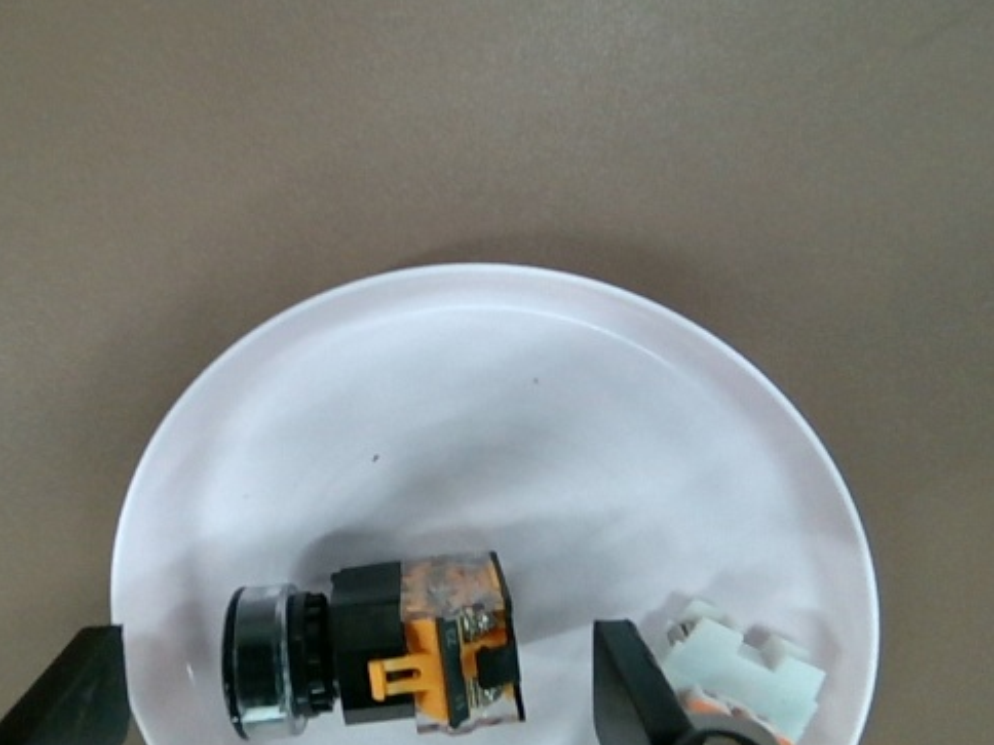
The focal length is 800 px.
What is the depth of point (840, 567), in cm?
18.6
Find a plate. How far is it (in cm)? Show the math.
Pixel: (541, 417)
Opposite edges: (116, 551), (867, 551)
Span in the image = 867 − 116 = 751 px
True span ≈ 18.0 cm
Depth = focal length × true span / span in the image = 800 × 18.0 / 751 = 19.2 cm
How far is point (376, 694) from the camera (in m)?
0.17
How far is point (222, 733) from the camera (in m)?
0.22
